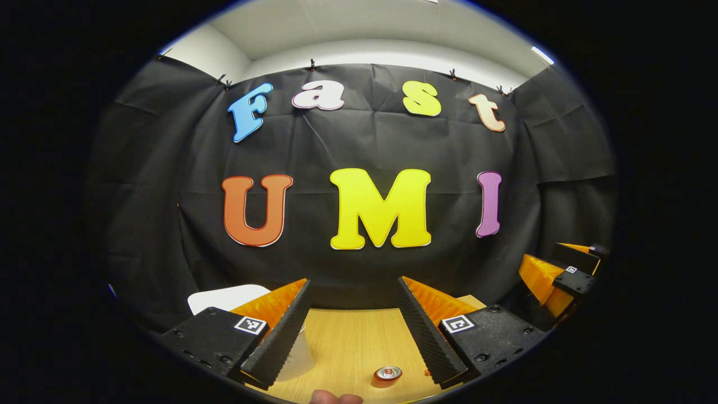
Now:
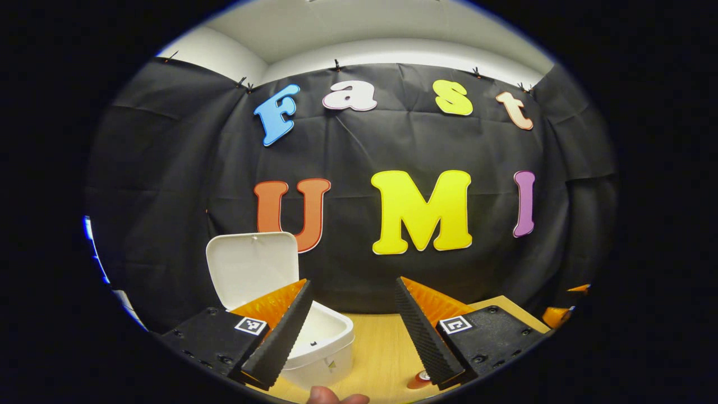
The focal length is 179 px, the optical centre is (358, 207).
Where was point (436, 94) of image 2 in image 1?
[405, 95]
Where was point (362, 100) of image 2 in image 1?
[330, 100]
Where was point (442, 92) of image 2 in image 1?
[411, 93]
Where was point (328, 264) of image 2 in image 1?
[288, 257]
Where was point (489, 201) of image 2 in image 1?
[450, 200]
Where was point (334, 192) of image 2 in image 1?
[295, 188]
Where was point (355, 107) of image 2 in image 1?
[322, 106]
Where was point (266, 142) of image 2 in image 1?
[236, 139]
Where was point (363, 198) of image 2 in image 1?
[322, 195]
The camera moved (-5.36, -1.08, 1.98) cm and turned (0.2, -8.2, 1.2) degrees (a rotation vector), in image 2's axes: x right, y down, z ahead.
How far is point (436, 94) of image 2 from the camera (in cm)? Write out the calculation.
Same point in image 1: (405, 95)
Lens distortion: too large to triangulate
Depth by eye ≈ 57.1 cm
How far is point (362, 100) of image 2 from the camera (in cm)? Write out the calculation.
Same point in image 1: (330, 100)
Lens distortion: too large to triangulate
Depth by eye ≈ 61.2 cm
